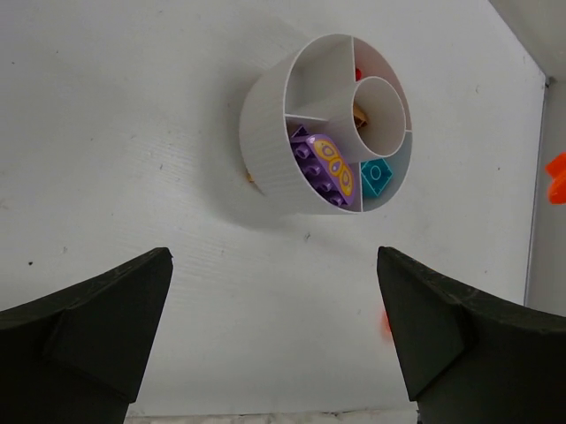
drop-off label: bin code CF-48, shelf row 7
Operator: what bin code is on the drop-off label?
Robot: the bin code is CF-48.
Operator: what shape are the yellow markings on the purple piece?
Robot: circles
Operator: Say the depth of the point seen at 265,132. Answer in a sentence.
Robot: The point seen at 265,132 appears at a camera distance of 10.2 inches.
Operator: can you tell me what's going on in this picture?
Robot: a round white container with several compartments is sitting on a pale, slightly speckled surface, with a purple toy block and a teal piece inside it. two dark gripper fingers reach in from the bottom corners. there's also a bright orange-red thing at the right edge and a blurry red spot by the right finger.
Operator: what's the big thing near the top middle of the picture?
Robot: it's a round white container divided into compartments.
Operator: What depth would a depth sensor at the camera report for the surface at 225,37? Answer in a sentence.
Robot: The camera sees the surface at 225,37 at a depth of 12.5 inches.
